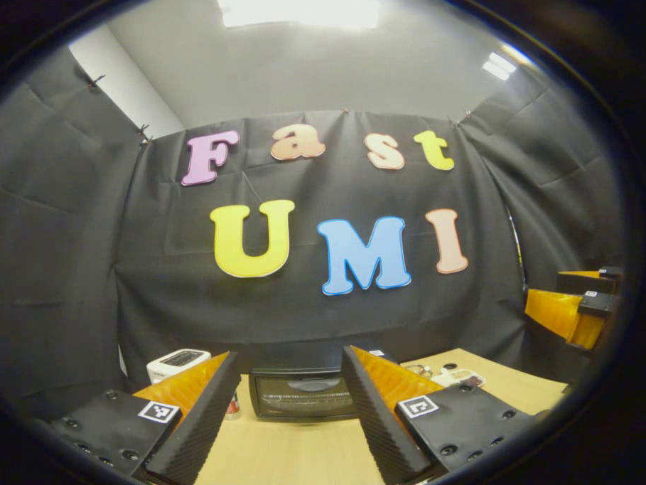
1. farther from camera: point 450,159 or point 254,292?
Point 450,159
2. For this photo, is point 319,153 or point 194,208 closer to the camera?
Point 194,208
3. For point 335,96 and point 264,313, whose distance to the camera is larger?
Point 335,96
4. Estimate the camera's range to point 422,335. A rough figure will do.
83 cm
